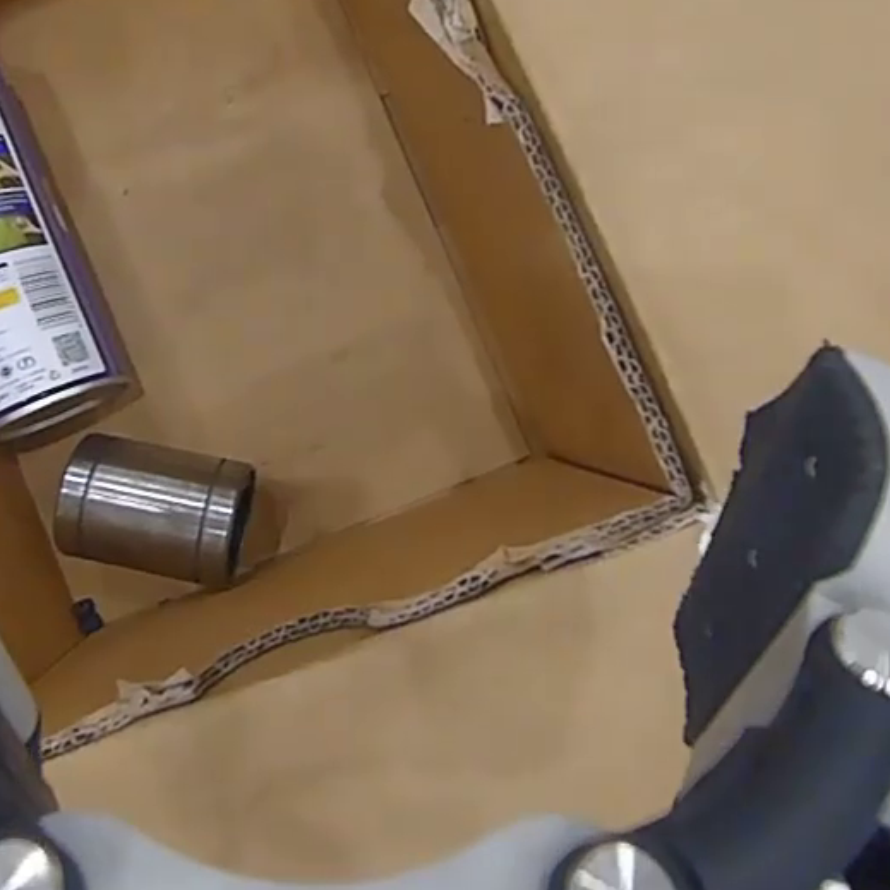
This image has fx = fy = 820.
Prompt: Tell me the width of the small shiny silver metal cylinder at <148, 506> in the real world. (in inches) Reply in plain English.
Response: About 1.9 in.

Prompt: How big is the small shiny silver metal cylinder at <148, 506> along its longest side? (in inches) Reply in plain English.
Response: My estimate is 2.9 in.

Prompt: I want to know how far the can at <18, 318> is from the camera. (in inches) Reply in plain English.
Response: That's 12.1 in.

